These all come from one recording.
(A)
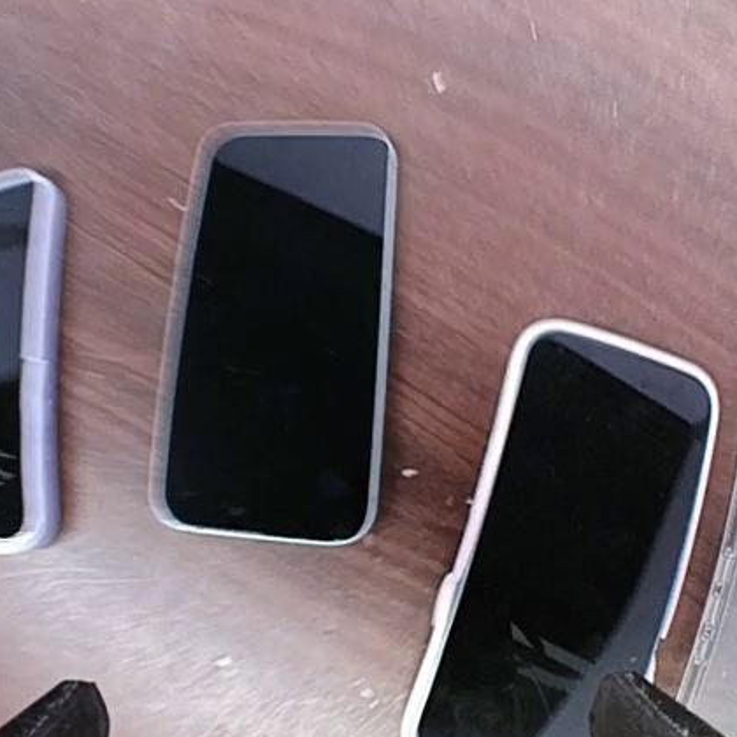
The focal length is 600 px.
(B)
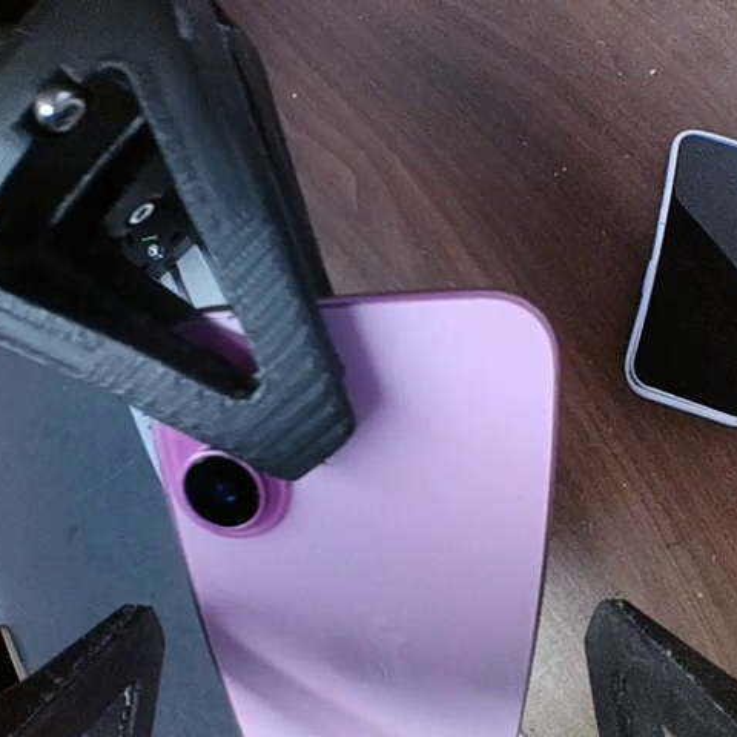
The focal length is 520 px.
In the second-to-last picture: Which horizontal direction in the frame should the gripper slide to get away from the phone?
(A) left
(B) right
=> A
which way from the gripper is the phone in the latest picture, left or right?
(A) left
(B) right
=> B
